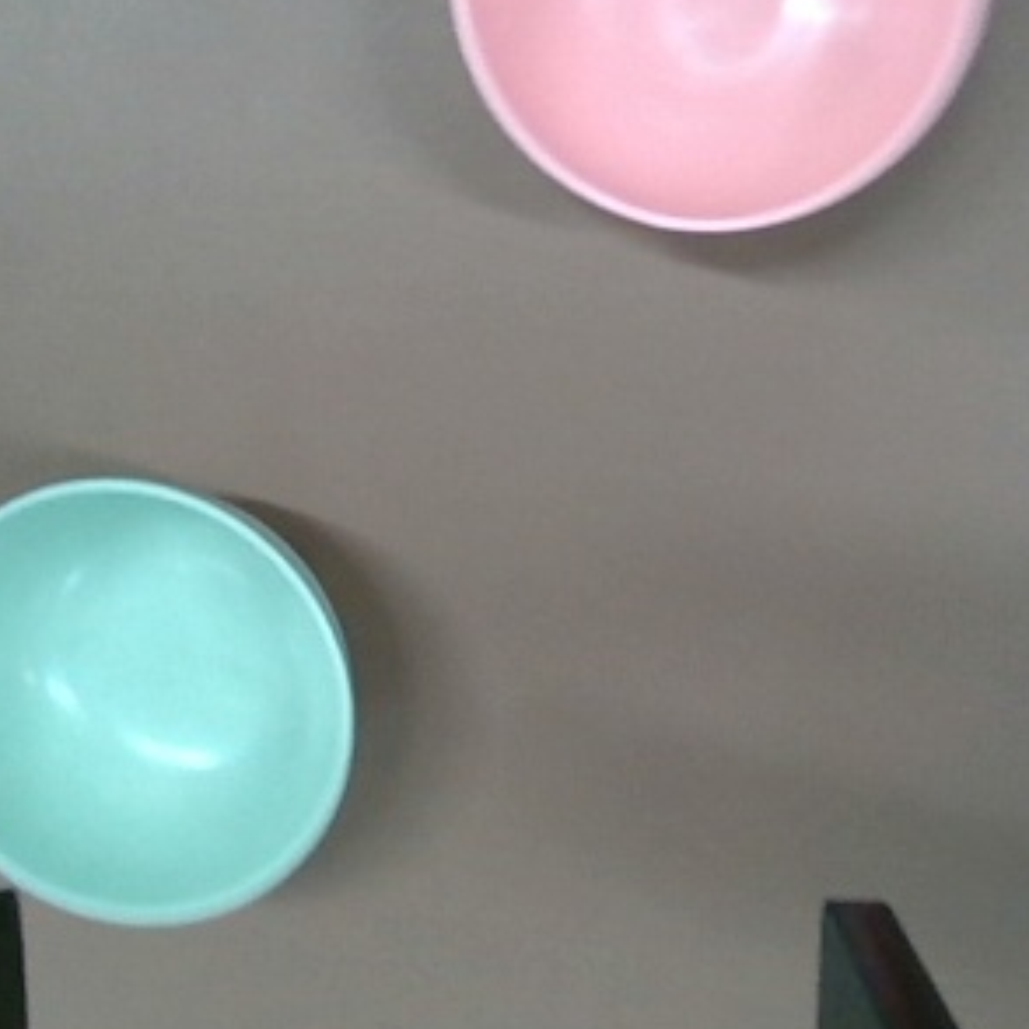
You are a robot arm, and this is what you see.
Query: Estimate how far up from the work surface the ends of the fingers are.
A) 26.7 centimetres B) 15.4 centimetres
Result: A) 26.7 centimetres
